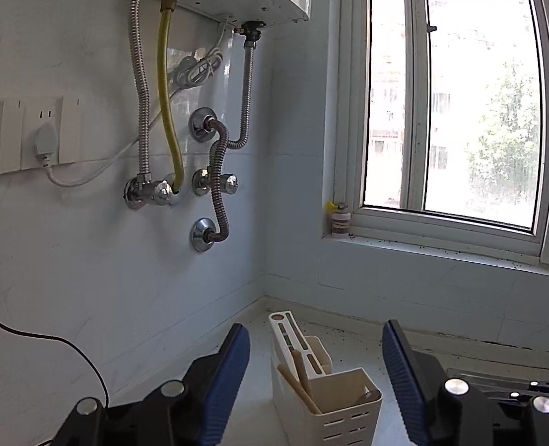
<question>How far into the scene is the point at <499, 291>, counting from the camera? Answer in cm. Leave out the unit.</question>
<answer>49.2</answer>
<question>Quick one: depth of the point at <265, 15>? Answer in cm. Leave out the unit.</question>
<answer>47.4</answer>
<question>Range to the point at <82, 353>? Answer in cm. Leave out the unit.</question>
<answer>36.1</answer>
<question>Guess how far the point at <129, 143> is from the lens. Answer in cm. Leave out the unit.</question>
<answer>40.6</answer>
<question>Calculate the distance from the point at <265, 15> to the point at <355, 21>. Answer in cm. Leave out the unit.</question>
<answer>29.0</answer>
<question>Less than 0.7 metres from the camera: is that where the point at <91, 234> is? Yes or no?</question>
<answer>yes</answer>
